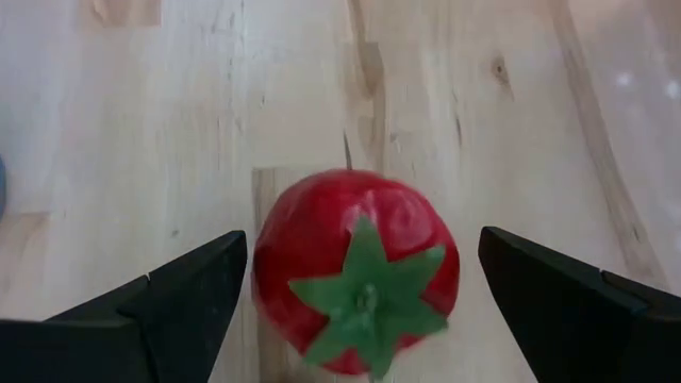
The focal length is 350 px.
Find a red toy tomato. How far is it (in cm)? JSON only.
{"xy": [355, 264], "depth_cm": 8.9}
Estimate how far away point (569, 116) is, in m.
0.172
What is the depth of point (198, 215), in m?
0.151
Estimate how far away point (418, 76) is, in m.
0.173
